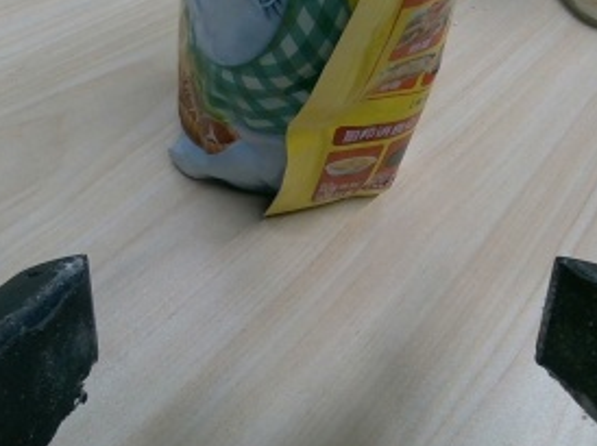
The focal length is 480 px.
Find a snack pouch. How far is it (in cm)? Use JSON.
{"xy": [310, 55], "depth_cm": 9.9}
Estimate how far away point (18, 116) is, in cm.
17.6
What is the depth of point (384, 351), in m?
0.140
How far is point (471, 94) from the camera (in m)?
0.208
